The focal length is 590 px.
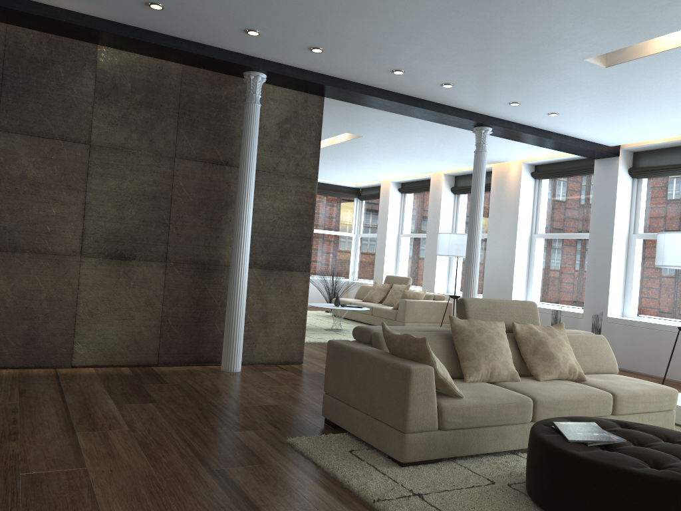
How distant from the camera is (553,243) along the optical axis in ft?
31.0

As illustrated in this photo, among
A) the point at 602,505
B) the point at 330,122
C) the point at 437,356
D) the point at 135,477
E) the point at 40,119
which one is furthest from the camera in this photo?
the point at 330,122

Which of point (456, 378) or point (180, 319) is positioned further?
point (180, 319)

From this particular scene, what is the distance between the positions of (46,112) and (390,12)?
3.06m

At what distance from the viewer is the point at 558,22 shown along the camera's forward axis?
4284 mm

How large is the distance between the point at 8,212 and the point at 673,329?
742 cm

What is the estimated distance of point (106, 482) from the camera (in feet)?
9.28

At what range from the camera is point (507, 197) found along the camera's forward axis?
9944 millimetres

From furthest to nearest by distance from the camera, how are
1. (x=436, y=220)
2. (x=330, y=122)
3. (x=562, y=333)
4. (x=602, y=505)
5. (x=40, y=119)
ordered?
1. (x=436, y=220)
2. (x=330, y=122)
3. (x=40, y=119)
4. (x=562, y=333)
5. (x=602, y=505)

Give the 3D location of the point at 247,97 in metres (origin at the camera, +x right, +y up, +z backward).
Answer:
(-0.90, 1.54, -5.74)

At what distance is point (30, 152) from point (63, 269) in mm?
1034

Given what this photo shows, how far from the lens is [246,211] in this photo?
224 inches

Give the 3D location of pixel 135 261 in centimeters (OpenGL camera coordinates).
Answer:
(-191, -6, -550)

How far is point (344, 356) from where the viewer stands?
3.93 meters

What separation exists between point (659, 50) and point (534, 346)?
8.42ft

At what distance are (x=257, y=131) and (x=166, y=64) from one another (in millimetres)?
1045

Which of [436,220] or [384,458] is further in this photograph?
[436,220]

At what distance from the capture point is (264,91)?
239 inches

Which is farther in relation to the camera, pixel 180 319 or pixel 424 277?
pixel 424 277

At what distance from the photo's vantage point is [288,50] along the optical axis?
17.4ft

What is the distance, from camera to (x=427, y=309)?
32.8ft

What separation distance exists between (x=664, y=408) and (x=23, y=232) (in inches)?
211

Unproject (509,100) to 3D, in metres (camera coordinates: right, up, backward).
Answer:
(1.80, 1.65, -6.31)
